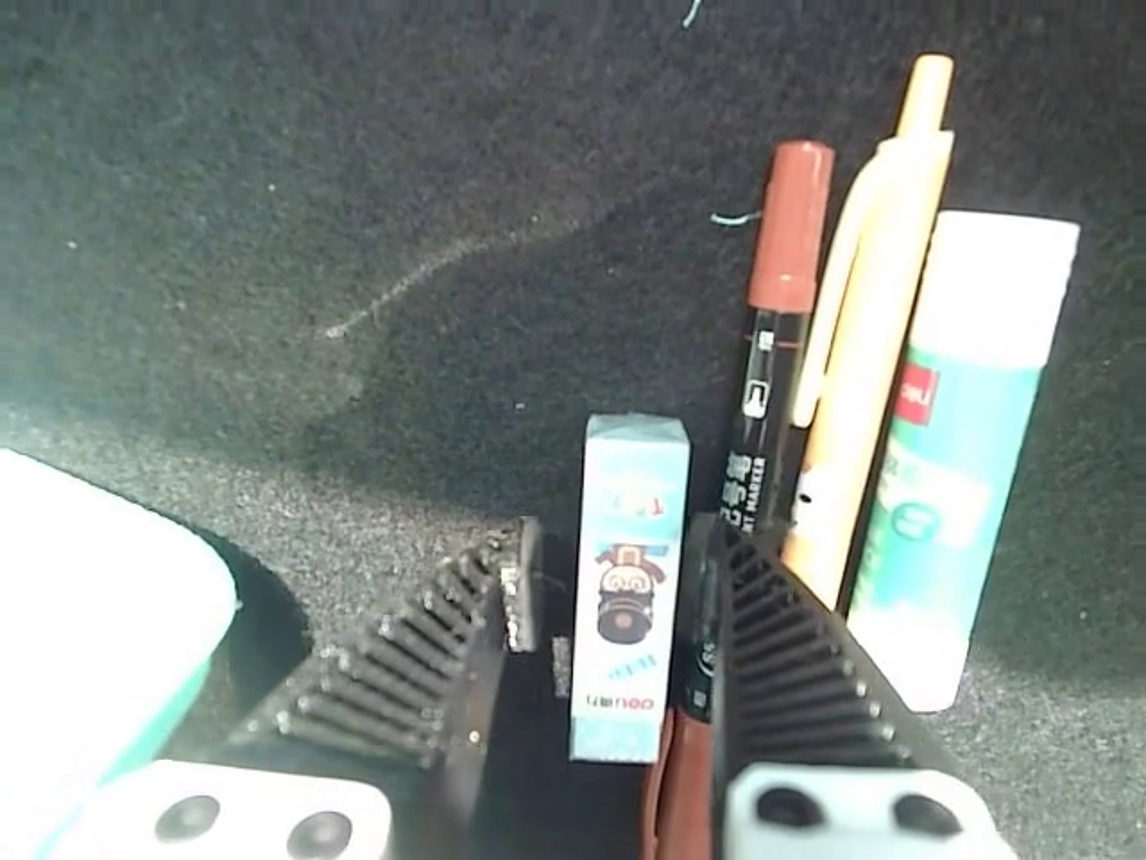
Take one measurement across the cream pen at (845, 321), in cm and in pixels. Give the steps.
Real span ≈ 1.5 cm
Edge pixels: (814, 313), (904, 336)
Span in the image = sqrt((904 - 814)^2 + (336 - 313)^2) = 93 px
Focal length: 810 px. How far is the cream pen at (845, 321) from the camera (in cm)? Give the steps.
Distance = focal length * real span / span in the image = 810 * 1.5 / 93 = 13.1 cm
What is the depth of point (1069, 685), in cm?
15.8
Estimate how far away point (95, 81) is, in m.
0.129
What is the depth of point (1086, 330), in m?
0.139
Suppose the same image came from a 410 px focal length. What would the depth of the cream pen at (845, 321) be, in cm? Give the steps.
Distance = focal length * real span / span in the image = 410 * 1.5 / 93 = 6.6 cm
